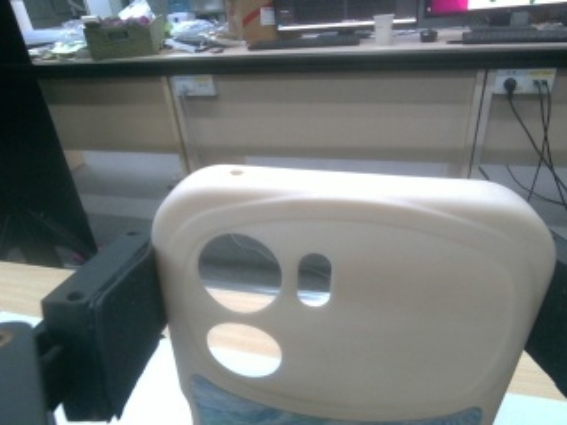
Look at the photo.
Estimate the camera's range to the point at [45, 218]. Round it. Spell it out. fifty-five inches
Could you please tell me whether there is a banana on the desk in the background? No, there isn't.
In this picture, how far from the camera is the point at [305, 365]? Round it. Spell it out. three inches
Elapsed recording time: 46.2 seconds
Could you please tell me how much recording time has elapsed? The elapsed recording time is 46.2 seconds.
Depth of the cream phone case at [357, 293] from the viewer? Round it. Spell it out. three inches
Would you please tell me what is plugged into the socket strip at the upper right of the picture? Black plugs and cables
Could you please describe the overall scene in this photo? A cream phone case with camera cutouts and a blue-grey patterned area near the bottom stands upright in the foreground, between dark gripper parts. Behind it is a long desk with monitors, keyboards, a cup and a cluttered green container. Power sockets with plugs and cables are fixed to the front of the desk.
For this image, is the camera closer to the point at [447, 162] or not, when compared with the point at [413, 321]? Return a boolean. false
